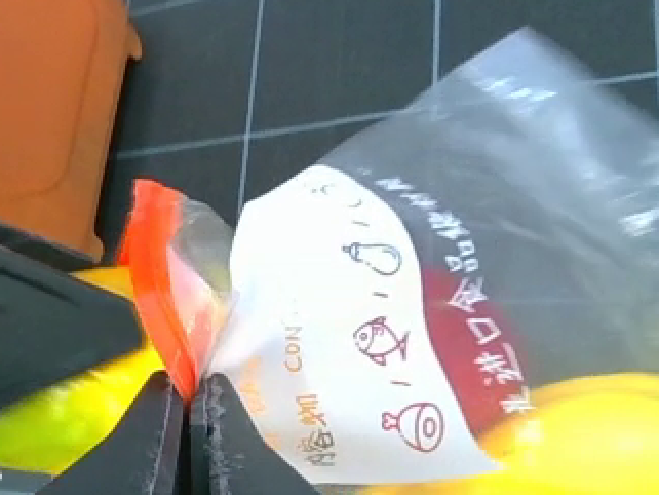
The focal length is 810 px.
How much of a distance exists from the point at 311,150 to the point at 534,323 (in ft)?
0.537

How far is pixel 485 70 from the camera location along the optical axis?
0.432m

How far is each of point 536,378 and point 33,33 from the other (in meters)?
0.294

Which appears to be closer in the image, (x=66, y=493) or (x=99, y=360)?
(x=66, y=493)

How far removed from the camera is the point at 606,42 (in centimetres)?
41.5

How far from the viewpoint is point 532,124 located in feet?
1.357

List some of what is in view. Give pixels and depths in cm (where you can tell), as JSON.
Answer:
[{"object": "red-orange zipper", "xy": [159, 292], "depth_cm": 13.6}, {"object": "clear zip-top bag", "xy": [569, 282]}, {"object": "yellow banana", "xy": [649, 457]}]

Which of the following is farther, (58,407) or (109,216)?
(109,216)

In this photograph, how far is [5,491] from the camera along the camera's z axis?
446 mm

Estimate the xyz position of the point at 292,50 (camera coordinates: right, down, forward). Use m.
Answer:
(-0.023, -0.115, 0.483)

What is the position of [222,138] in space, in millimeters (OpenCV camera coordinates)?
(-64, -64, 479)

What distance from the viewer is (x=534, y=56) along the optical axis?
0.426m

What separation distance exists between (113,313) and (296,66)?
31.7 cm

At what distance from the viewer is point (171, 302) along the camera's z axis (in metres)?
0.135

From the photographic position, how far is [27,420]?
7.60 inches

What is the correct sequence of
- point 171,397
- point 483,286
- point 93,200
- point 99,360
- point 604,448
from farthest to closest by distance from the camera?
point 93,200 → point 483,286 → point 604,448 → point 99,360 → point 171,397

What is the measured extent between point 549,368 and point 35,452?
0.214 m

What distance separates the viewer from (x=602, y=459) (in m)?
0.313
